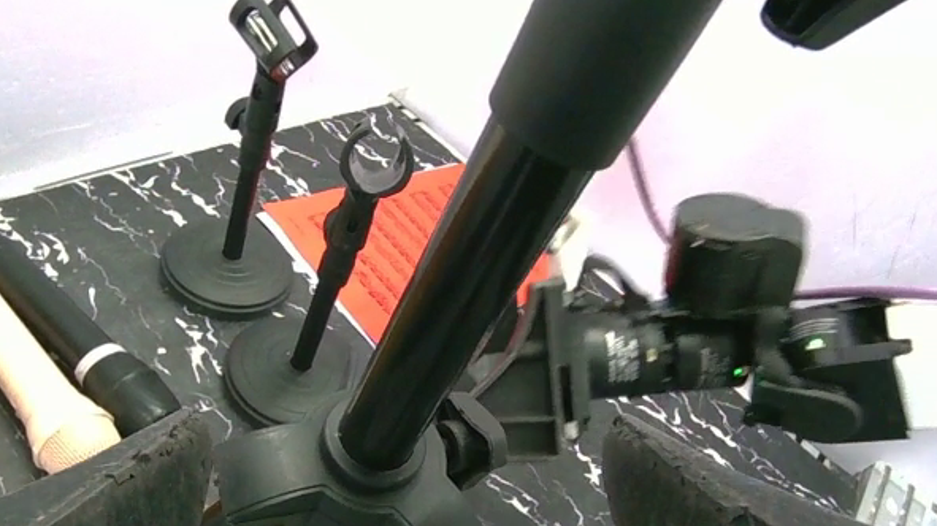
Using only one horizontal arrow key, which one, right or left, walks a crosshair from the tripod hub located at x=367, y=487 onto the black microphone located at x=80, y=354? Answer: left
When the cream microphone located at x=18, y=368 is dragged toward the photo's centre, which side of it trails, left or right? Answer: left
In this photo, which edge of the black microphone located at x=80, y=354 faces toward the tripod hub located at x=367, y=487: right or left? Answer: right
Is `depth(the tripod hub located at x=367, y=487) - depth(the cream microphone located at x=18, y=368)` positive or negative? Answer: negative
